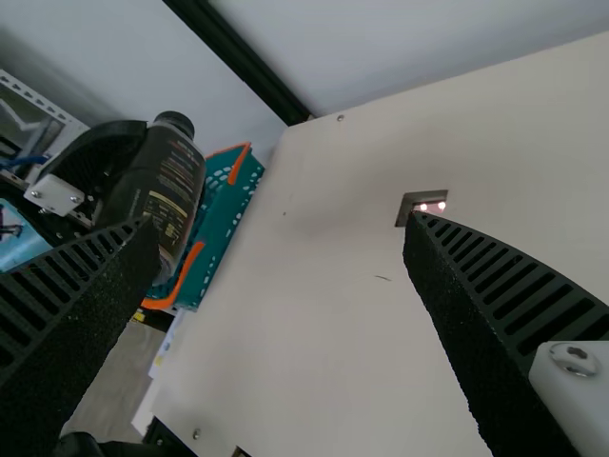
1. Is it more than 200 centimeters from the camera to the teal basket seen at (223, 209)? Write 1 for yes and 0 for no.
0
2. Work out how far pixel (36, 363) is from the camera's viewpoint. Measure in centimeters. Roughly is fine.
7 centimeters.
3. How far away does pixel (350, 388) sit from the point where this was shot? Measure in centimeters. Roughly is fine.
40 centimeters.
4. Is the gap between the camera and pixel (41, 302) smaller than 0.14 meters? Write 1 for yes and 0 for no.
1
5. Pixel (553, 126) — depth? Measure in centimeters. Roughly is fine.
39 centimeters.
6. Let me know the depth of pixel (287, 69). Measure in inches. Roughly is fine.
28 inches.
